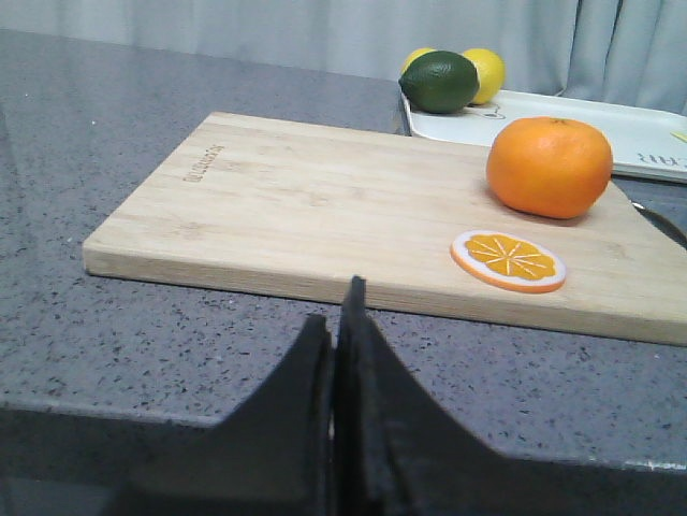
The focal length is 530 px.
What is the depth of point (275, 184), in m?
0.337
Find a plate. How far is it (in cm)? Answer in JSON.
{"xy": [647, 151], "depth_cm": 57.0}
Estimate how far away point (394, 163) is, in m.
0.399
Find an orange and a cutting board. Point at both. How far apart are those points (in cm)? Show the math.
Orange: pixel (550, 166), depth ≈ 31.8 cm
Cutting board: pixel (261, 206), depth ≈ 30.6 cm
Gap in the image plane ≈ 17.4 cm
Depth gap = 31.8 - 30.6 = 1.2 cm
Distance = √(gap in the image plane² + depth gap²) = √(17.4² + 1.2²) = 17.4 cm
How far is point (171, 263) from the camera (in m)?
0.249
